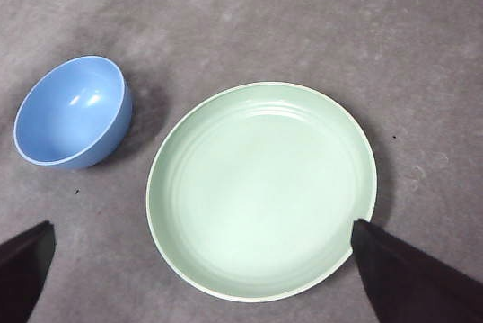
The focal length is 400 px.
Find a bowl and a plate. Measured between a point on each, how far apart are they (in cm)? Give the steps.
Bowl: pixel (74, 112), depth ≈ 49.1 cm
Plate: pixel (260, 189), depth ≈ 36.7 cm
Difference in the image plane ≈ 22.2 cm
Depth difference = 49.1 − 36.7 = 12.4 cm
Distance = √(difference in the image plane² + depth difference²) = √(22.2² + 12.4²) = 25.4 cm
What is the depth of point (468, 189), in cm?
31.1
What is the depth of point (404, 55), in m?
0.386
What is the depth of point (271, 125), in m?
0.393
